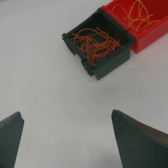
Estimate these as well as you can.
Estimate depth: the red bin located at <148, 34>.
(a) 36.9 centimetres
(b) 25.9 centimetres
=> (a) 36.9 centimetres
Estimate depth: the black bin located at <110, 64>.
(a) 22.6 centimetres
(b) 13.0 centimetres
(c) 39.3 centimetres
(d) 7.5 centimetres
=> (c) 39.3 centimetres
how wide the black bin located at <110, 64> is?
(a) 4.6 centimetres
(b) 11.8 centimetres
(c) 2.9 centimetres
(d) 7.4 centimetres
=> (b) 11.8 centimetres
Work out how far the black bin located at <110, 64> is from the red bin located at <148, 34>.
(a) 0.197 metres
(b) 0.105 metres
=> (b) 0.105 metres
